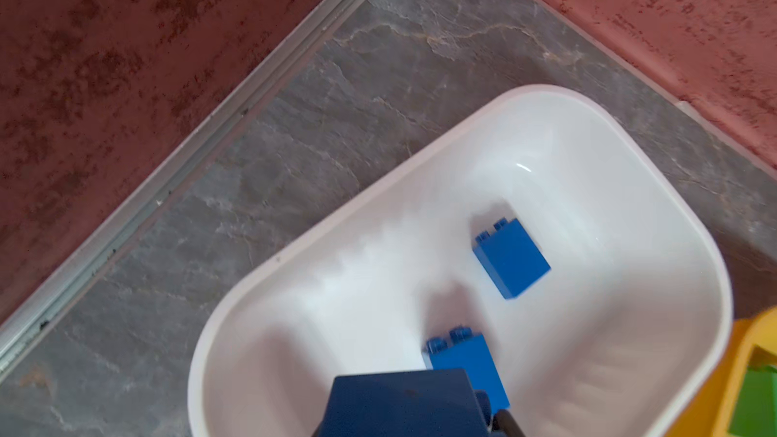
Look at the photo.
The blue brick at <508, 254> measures 34 millimetres across.
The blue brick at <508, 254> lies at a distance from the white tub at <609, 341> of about 84 millimetres.
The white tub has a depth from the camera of 210 millimetres.
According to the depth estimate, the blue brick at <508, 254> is 207 millimetres from the camera.
